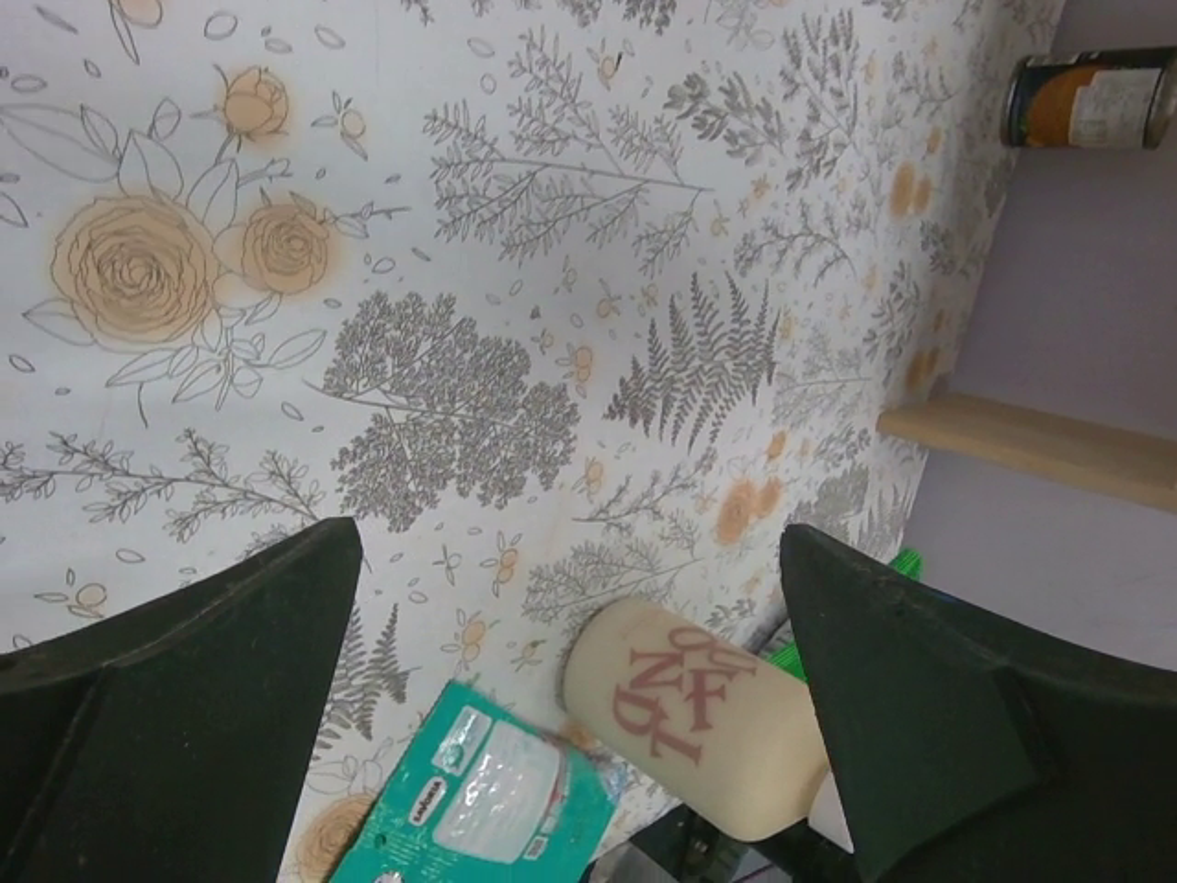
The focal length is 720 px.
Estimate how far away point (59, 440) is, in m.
0.19
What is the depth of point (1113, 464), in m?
0.53
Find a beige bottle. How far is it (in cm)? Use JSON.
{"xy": [688, 707], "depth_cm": 32.9}
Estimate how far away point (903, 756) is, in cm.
9.4
